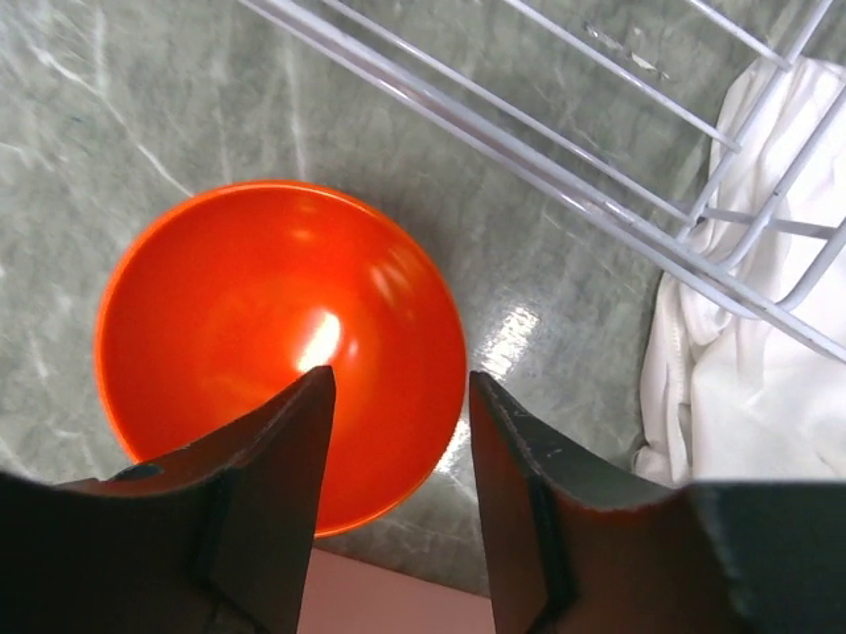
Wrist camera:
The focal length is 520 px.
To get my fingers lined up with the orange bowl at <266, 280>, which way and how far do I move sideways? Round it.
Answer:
2 inches to the left, roughly.
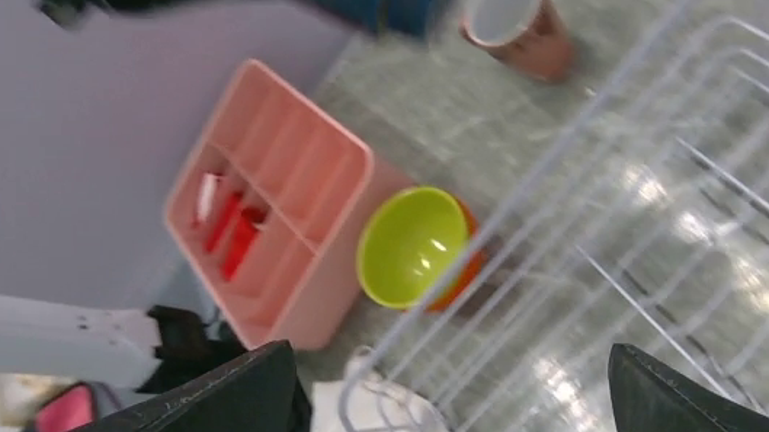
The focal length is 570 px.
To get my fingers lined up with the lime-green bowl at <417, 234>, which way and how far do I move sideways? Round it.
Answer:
2 inches to the left, roughly.
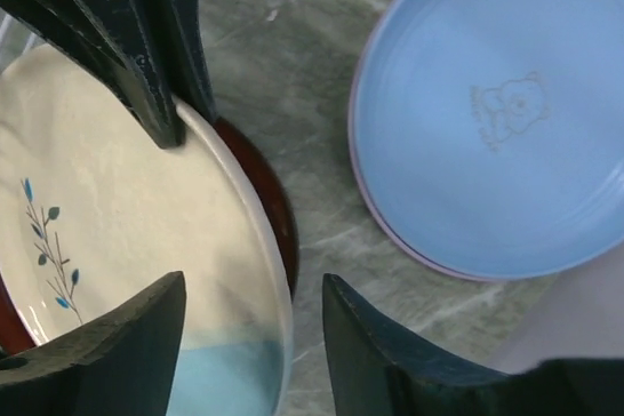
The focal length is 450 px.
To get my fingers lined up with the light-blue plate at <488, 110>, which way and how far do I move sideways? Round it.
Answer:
5 inches to the right, roughly.
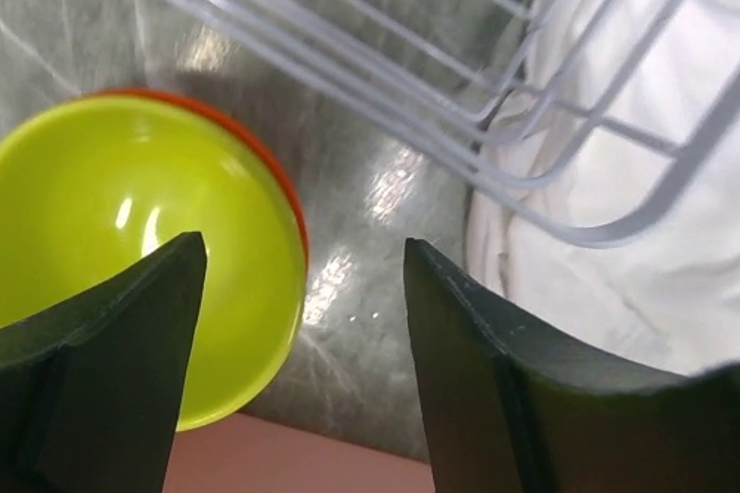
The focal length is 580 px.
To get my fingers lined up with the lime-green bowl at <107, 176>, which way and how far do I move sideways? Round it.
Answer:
3 inches to the left, roughly.
